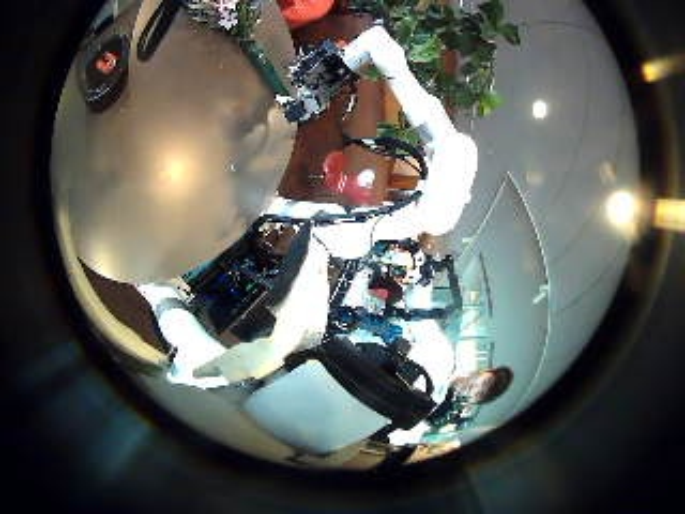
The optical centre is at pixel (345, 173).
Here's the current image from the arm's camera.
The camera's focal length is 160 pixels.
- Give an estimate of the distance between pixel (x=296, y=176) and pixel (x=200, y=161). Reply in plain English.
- They're about 151.9 centimeters apart.
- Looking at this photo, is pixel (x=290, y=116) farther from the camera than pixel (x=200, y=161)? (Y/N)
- Y
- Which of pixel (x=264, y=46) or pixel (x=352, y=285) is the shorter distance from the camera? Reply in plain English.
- Pixel (x=264, y=46) is the nearer one.
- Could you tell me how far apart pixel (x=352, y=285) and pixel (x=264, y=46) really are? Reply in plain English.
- My estimate is 392.3 centimeters.
